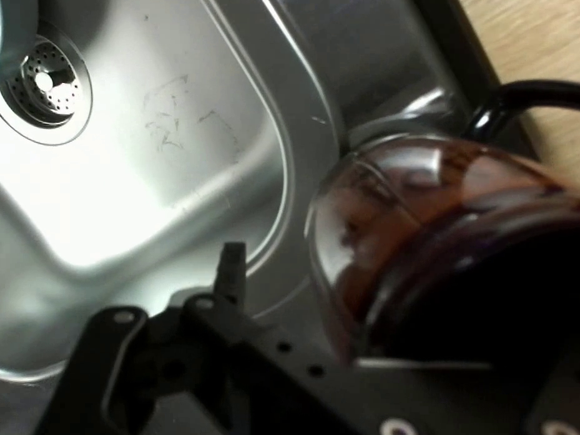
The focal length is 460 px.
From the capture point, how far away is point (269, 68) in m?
0.21

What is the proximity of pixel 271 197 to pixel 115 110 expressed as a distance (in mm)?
161

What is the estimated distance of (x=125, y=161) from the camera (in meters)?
0.42

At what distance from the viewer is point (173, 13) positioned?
0.36 metres

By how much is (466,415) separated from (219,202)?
345mm

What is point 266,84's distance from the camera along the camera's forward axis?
0.22 metres

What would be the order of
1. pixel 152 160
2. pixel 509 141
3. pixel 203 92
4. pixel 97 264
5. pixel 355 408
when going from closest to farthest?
pixel 355 408 < pixel 509 141 < pixel 203 92 < pixel 152 160 < pixel 97 264

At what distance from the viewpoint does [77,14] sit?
0.38 meters

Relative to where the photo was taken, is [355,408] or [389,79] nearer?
[355,408]

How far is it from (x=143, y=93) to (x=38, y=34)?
4.24 inches

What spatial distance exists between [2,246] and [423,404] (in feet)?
1.56

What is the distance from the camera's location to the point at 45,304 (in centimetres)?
42.8

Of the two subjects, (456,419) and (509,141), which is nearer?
(456,419)

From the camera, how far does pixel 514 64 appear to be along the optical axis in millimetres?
190

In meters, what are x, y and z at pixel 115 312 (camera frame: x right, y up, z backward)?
(-0.041, -0.022, -0.106)

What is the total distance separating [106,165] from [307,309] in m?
0.27

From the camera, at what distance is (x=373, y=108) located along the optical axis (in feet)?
0.70

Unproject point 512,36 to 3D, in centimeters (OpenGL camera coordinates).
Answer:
(8.8, 7.2, -18.5)

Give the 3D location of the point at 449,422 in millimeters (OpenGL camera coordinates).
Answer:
(29, -37, -83)

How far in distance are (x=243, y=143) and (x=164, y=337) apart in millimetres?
293

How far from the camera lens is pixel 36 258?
1.522ft

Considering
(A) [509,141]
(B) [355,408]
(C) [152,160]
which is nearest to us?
(B) [355,408]
